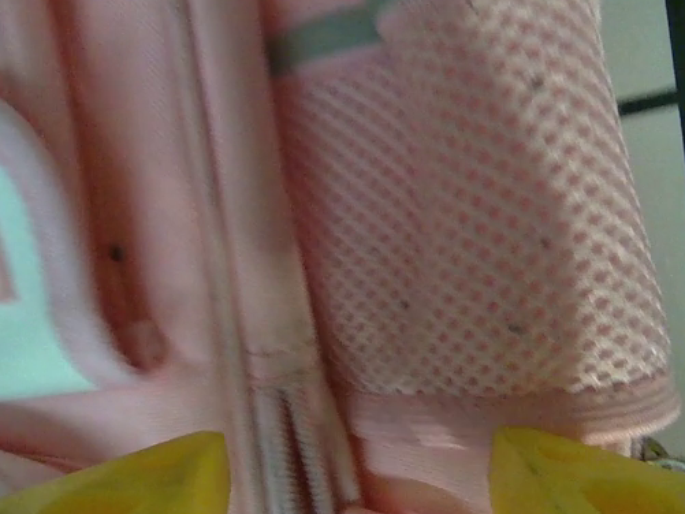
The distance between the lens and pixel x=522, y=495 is 75 mm.
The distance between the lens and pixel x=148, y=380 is 123 mm.
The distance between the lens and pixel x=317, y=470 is 108 mm.
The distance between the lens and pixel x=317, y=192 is 104 mm.
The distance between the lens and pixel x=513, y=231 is 83 mm.
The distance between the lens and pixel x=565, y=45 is 79 mm.
